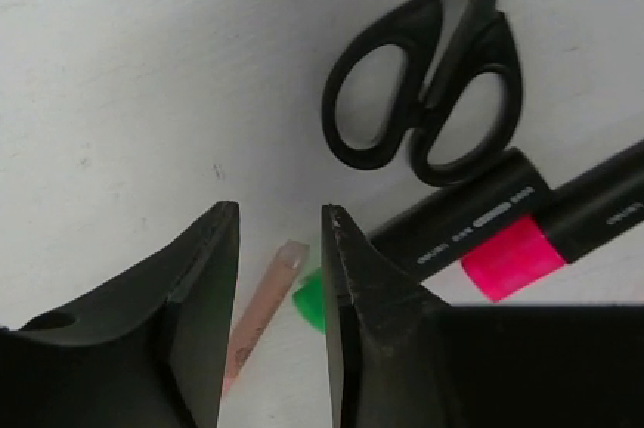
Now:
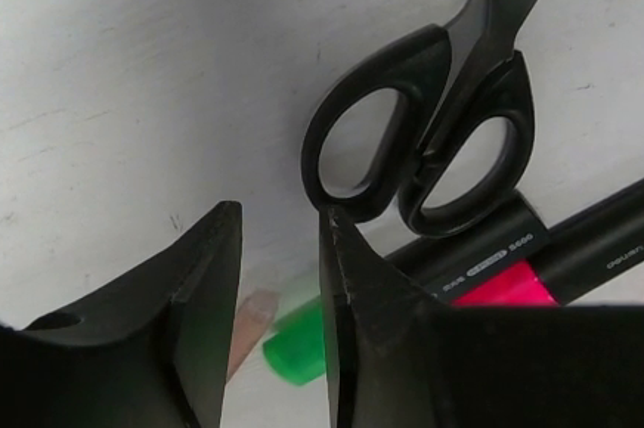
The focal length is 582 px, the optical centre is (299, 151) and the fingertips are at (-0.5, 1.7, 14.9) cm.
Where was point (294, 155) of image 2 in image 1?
[315, 109]
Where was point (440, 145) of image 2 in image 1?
[440, 98]
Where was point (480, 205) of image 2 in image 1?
[482, 159]
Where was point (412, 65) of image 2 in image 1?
[408, 24]
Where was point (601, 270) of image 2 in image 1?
[604, 227]
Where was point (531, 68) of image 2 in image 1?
[515, 28]
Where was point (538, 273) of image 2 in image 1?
[543, 230]
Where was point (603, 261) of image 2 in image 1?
[603, 218]
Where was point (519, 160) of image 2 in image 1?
[511, 113]
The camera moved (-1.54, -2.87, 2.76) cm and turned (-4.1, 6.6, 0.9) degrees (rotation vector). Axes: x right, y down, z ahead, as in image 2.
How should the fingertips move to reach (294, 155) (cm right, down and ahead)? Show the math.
Match in image 1: (315, 109)
Lens distortion: small
With the camera's turn undone = (315, 109) rotated by (4.1, -6.6, -0.9) degrees = (247, 67)
Parallax in y = 67 − 155 = -88 px
Pixels from centre = 67 − 151 = -84 px
Depth = (focal length × move down − pixels from centre × move ahead) ÷ parallax = (582 × (-2.87) − (-84) × 2.76) ÷ (-88) = (-1670.34 − (-231.84)) ÷ (-88) = -1438.5 ÷ (-88) = 16.3 cm
Right of the camera = (x − centre x) × depth ÷ focal length = (294 − 299) × 16.3 ÷ 582 = -0.1 cm
Down from the camera = (y − centre y) × depth ÷ focal length = (155 − 151) × 16.3 ÷ 582 = 0.1 cm
Offset = (right, down, depth) − fingertips = (-0.1, 0.1, 16.3) − (-0.5, 1.7, 14.9) = (0.4, -1.6, 1.4) cm
Between the fingers? no
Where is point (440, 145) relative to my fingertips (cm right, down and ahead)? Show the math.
Match in image 1: (440, 98)
Lens distortion: small
With the camera's turn undone = (440, 98) rotated by (4.1, -6.6, -0.9) degrees = (370, 56)
Parallax in y = 56 − 145 = -89 px
Pixels from centre = 56 − 151 = -95 px
Depth = (focal length × move down − pixels from centre × move ahead) ÷ parallax = (582 × (-2.87) − (-95) × 2.76) ÷ (-89) = (-1670.34 − (-262.2)) ÷ (-89) = -1408.14 ÷ (-89) = 15.8 cm
Right of the camera = (x − centre x) × depth ÷ focal length = (440 − 299) × 15.8 ÷ 582 = 3.8 cm
Down from the camera = (y − centre y) × depth ÷ focal length = (145 − 151) × 15.8 ÷ 582 = -0.2 cm
Offset = (right, down, depth) − fingertips = (3.8, -0.2, 15.8) − (-0.5, 1.7, 14.9) = (4.3, -1.9, 0.9) cm
Between the fingers? no
